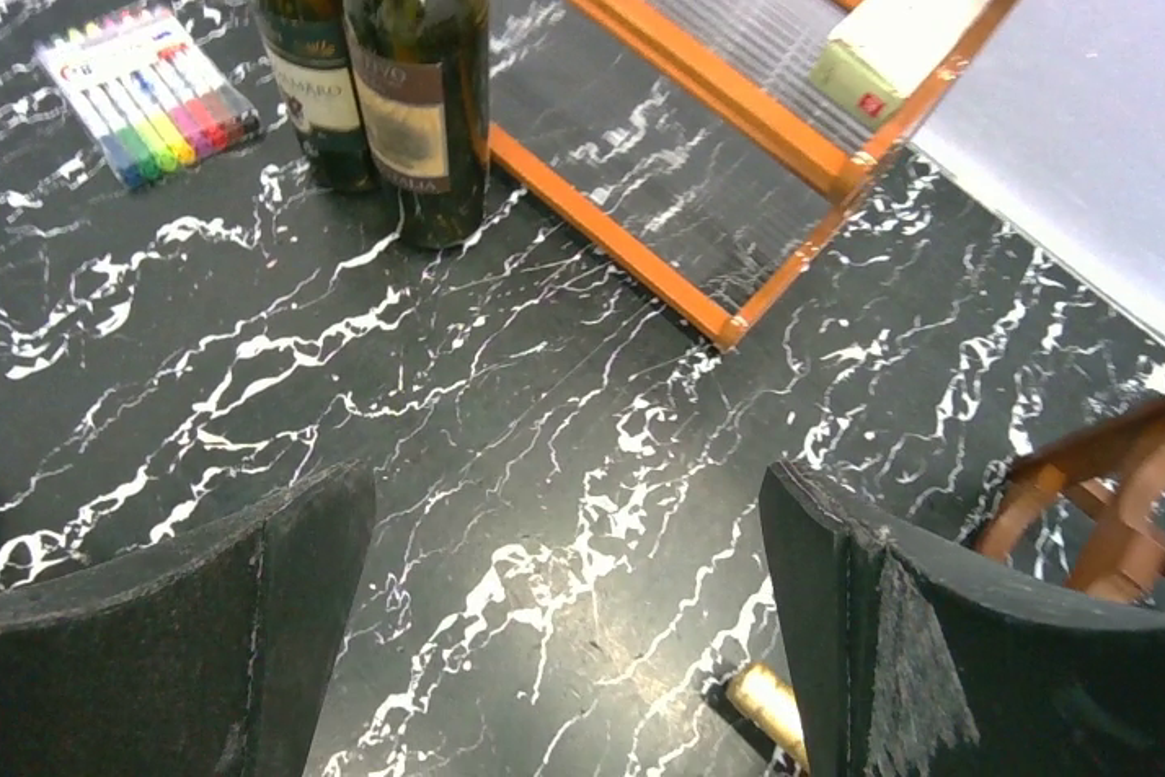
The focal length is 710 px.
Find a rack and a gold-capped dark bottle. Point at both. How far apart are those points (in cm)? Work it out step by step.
Rack: at (837, 172), depth ≈ 38.2 cm
Gold-capped dark bottle: at (415, 33), depth ≈ 33.8 cm
Offset across the image ≈ 22.4 cm
Depth offset = 38.2 - 33.8 = 4.4 cm
Total distance = √(offset across the image² + depth offset²) = √(22.4² + 4.4²) = 22.8 cm
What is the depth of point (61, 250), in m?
0.46
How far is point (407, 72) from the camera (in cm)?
35.3
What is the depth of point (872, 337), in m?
0.54
